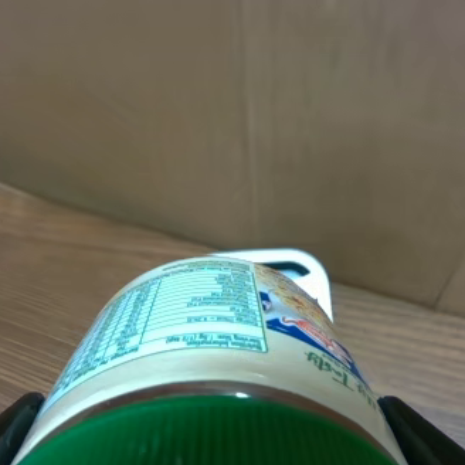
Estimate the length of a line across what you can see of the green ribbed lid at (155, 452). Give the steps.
Physical size: about 5.1 cm
Edges: (31, 452), (380, 452)
Size in the image = 380 - 31 = 349 px
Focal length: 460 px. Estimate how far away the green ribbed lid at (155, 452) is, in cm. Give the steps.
Distance = focal length * physical size / size in the image = 460 * 5.1 / 349 = 6.7 cm
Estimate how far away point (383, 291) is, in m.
0.35
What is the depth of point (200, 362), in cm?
7.4
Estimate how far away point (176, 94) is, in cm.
29.7
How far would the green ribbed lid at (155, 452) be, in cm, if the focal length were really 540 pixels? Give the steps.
Distance = focal length * physical size / size in the image = 540 * 5.1 / 349 = 7.9 cm
